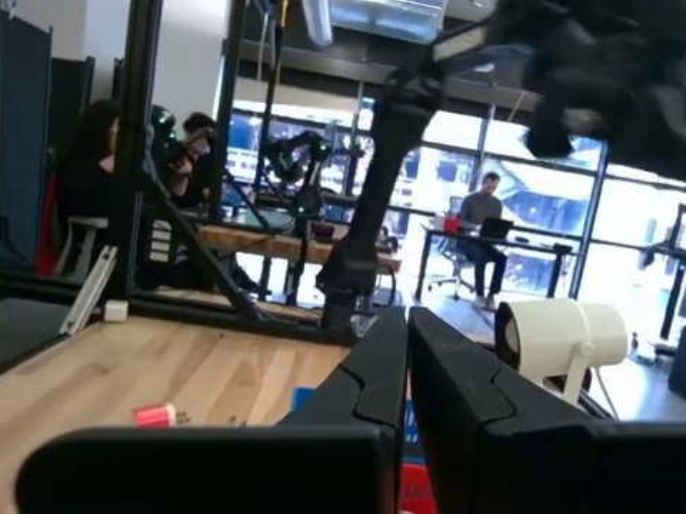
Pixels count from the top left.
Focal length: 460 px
Relative to the camera, the spot at [598, 263] sits at a depth of 417 cm.
The estimated depth of the spot at [506, 44] from the camera is 43 cm.
The spot at [662, 107] is at a depth of 28 cm.
